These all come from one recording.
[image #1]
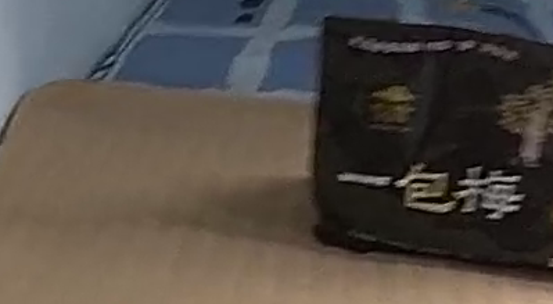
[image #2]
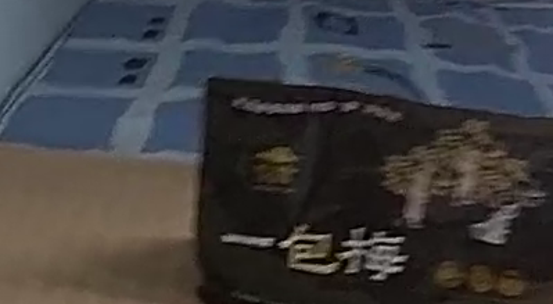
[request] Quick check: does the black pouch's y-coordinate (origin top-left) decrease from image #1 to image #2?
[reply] no
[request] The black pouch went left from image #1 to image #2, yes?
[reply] yes
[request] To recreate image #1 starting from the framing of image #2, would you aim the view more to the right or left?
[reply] left
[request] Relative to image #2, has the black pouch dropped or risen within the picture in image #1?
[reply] risen
